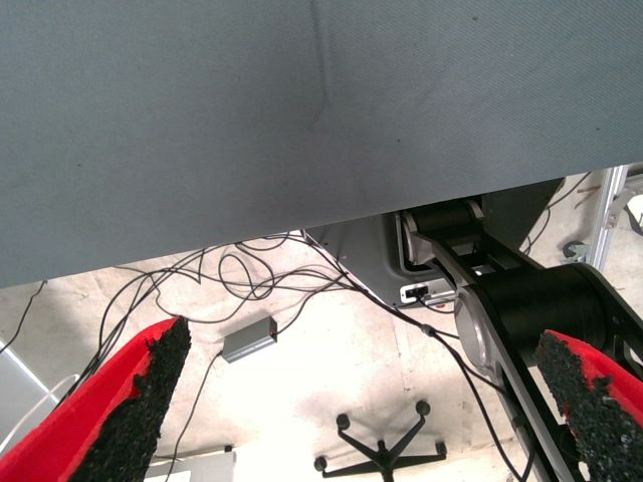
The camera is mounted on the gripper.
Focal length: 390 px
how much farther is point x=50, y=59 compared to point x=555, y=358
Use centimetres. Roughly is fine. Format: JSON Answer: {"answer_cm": 8}
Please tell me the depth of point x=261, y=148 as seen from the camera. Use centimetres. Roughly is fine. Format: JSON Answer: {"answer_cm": 20}
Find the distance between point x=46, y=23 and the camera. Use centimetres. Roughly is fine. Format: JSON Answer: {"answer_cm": 16}
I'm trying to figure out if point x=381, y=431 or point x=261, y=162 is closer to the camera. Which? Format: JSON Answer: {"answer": "point x=261, y=162"}
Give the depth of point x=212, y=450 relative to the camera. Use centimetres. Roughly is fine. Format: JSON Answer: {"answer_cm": 189}
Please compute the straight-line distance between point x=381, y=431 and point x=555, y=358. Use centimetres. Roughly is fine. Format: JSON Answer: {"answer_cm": 204}
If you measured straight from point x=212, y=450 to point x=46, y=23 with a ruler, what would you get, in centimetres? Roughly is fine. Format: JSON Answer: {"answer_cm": 210}
